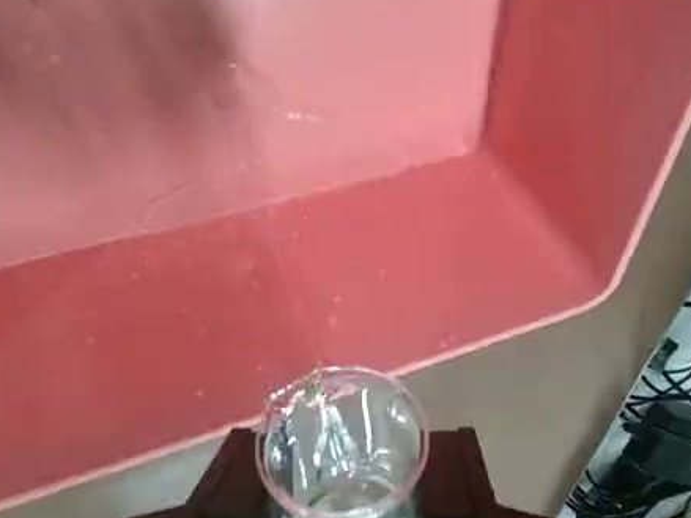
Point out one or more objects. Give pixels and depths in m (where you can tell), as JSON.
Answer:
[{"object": "beaker", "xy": [342, 468]}, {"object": "pink tray", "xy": [561, 115], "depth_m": 0.236}]

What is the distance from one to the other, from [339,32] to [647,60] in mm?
112

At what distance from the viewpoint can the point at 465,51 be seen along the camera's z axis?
0.259 metres

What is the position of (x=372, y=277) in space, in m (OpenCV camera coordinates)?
(0.012, 0.008, 0.256)

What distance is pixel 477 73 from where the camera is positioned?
0.270 meters

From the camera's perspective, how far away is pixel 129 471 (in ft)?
1.332

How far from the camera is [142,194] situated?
0.257 metres

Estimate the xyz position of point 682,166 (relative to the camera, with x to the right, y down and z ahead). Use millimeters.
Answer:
(220, -61, 381)

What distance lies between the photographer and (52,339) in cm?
24.0

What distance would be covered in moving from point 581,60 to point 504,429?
45.4 cm

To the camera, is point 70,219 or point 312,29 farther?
point 70,219

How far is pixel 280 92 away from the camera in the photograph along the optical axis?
9.61 inches

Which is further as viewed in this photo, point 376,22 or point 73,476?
point 376,22

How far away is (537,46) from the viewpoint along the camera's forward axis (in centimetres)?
23.7

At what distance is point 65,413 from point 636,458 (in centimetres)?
76.5

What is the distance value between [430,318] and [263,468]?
5.10 inches

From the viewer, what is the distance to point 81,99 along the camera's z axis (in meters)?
0.220

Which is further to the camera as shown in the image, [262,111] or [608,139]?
[262,111]
